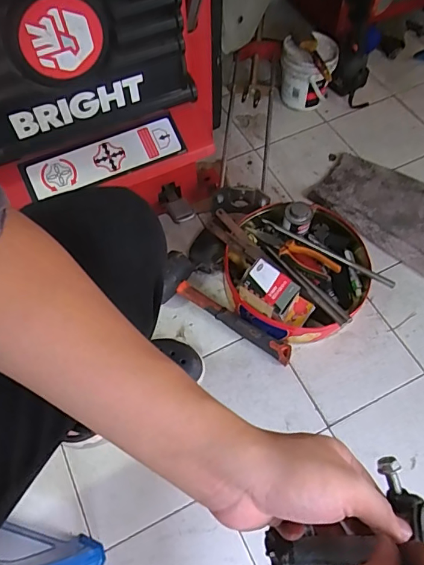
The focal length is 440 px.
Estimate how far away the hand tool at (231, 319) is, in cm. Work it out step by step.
Opposite edges: (167, 259), (288, 363)
Physical size across the line of sight ≈ 28.7 cm
Size in the image = sqrt((288 - 167)^2 + (363 - 259)^2) = 160 px
Distance from the camera = focal length * physical size / size in the image = 440 * 28.7 / 160 = 78.9 cm
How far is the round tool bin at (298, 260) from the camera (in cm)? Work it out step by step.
Opposite edges: (223, 278), (370, 279)
Physical size across the line of sight ≈ 27.0 cm
Size in the image = sqrt((370 - 223)^2 + (279 - 278)^2) = 147 px
Distance from the camera = focal length * physical size / size in the image = 440 * 27.0 / 147 = 80.8 cm
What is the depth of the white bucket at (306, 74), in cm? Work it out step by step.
Opposite edges: (313, 31), (312, 110)
Physical size across the line of sight ≈ 19.0 cm
Size in the image = sqrt((313 - 312)^2 + (110 - 31)^2) = 79 px
Distance from the camera = focal length * physical size / size in the image = 440 * 19.0 / 79 = 105.8 cm
